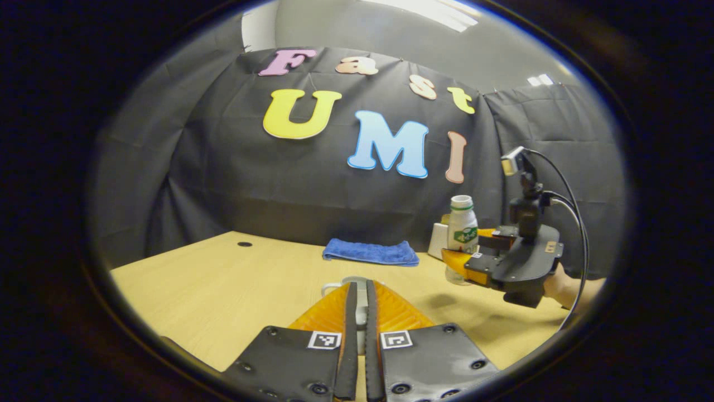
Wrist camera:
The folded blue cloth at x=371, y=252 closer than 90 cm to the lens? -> Yes.
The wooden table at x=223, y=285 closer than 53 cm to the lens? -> Yes.
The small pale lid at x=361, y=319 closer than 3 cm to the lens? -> No.
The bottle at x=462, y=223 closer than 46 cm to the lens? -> Yes.
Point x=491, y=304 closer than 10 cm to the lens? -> No.
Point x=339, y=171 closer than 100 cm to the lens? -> Yes.
